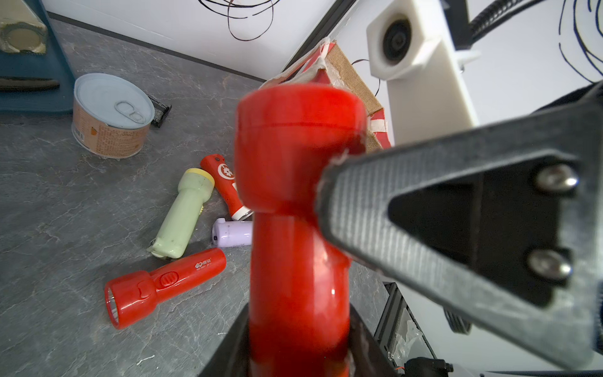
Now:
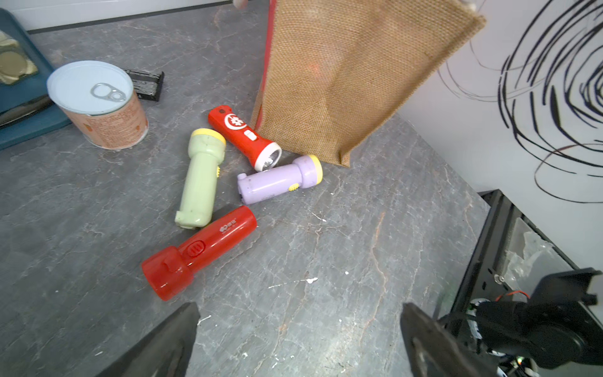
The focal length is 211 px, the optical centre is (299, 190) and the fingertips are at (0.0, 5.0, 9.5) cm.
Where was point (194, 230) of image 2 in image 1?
[164, 259]
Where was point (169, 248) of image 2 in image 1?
[142, 272]
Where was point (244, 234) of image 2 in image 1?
[212, 275]
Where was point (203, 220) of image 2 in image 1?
[178, 252]
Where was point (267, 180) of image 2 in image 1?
[242, 230]
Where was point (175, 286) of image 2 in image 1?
[139, 313]
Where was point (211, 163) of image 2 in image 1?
[199, 201]
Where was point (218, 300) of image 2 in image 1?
[165, 339]
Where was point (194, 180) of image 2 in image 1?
[181, 213]
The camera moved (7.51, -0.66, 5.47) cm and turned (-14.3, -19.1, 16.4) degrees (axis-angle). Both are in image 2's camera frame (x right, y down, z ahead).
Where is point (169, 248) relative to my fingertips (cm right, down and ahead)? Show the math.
Same point in image 1: (142, 272)
Lens distortion: small
Without the rotation = (142, 272) rotated by (14.3, 19.1, -16.4) degrees = (254, 232)
Disparity in x = 254 - 169 = 85 px
Pixels from centre = 254 - 299 = -45 px
Depth = (focal length × move right - pixels from centre × move ahead) / disparity = (211 × 7.51 - (-45) × 5.47) / 85 = (1584.61 - (-246.15)) / 85 = 1830.76 / 85 = 21.5 cm
Right of the camera ≈ -13.2 cm
Down from the camera ≈ 5.5 cm
From the fingertips = (right, down, depth) - fingertips = (-13.2, 5.5, 21.5) - (0.0, 5.0, 9.5) = (-13.2, 0.5, 12.0) cm
Between the fingers? no
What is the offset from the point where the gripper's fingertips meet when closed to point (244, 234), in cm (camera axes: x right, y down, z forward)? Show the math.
Same point in image 1: (212, 275)
Lens distortion: small
Without the rotation = (212, 275) rotated by (14.3, 19.1, -16.4) degrees = (306, 224)
Disparity in x = 306 - 244 = 62 px
Pixels from centre = 306 - 299 = 7 px
Depth = (focal length × move right - pixels from centre × move ahead) / disparity = (211 × 7.51 - 7 × 5.47) / 62 = (1584.61 - 38.29) / 62 = 1546.32 / 62 = 24.9 cm
Right of the camera ≈ -6.4 cm
Down from the camera ≈ 4.8 cm
From the fingertips = (right, down, depth) - fingertips = (-6.4, 4.8, 24.9) - (0.0, 5.0, 9.5) = (-6.4, -0.2, 15.4) cm
Between the fingers? no
